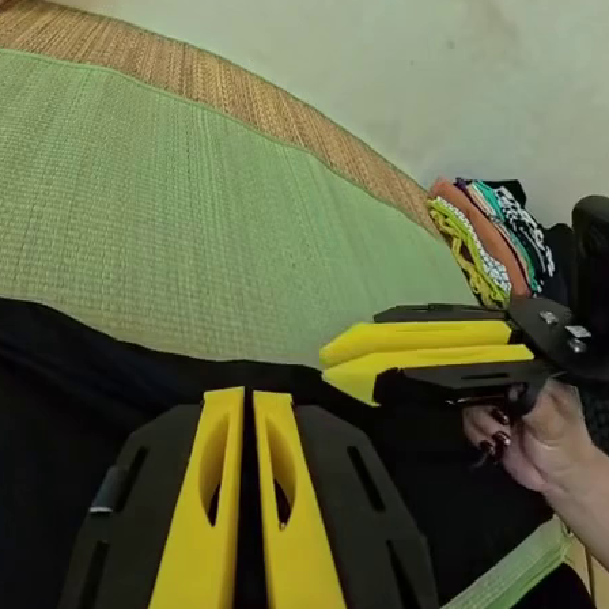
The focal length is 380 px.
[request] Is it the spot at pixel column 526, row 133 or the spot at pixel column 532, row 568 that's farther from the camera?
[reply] spot at pixel column 526, row 133
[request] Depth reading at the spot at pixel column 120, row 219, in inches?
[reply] 13.6
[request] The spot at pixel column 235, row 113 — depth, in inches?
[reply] 25.7
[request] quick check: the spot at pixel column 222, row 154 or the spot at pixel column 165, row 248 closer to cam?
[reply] spot at pixel column 165, row 248
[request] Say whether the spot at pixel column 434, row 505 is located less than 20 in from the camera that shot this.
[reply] yes
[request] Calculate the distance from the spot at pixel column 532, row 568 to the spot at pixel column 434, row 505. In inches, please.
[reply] 12.0
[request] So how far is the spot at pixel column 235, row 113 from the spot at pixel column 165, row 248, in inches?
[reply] 16.1
